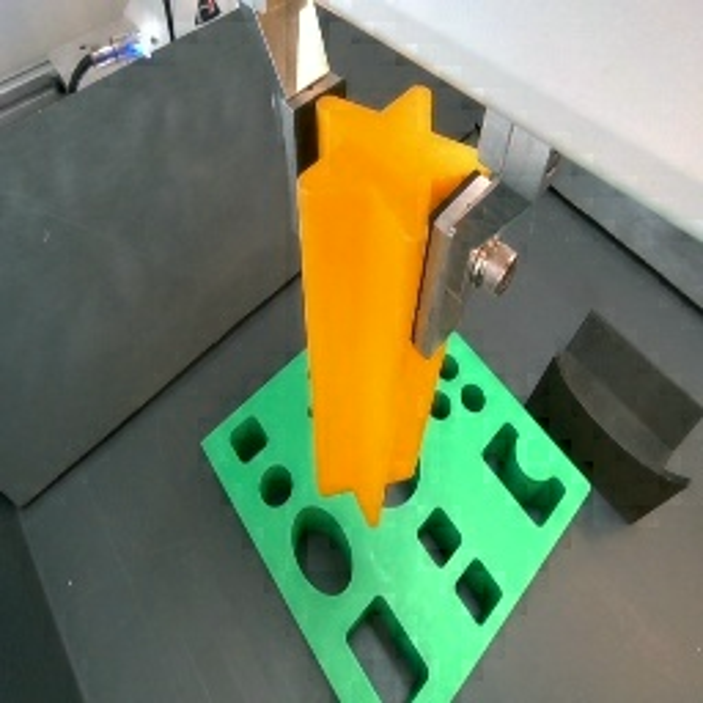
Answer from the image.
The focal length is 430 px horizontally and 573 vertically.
The camera is separated from the surface at (x=427, y=621) by 30.4 centimeters.
In this image, the depth of the surface at (x=630, y=399) is roughly 42.6 centimeters.
Compared with the surface at (x=363, y=306), the surface at (x=328, y=602) is farther from the lens by 16.7 centimeters.
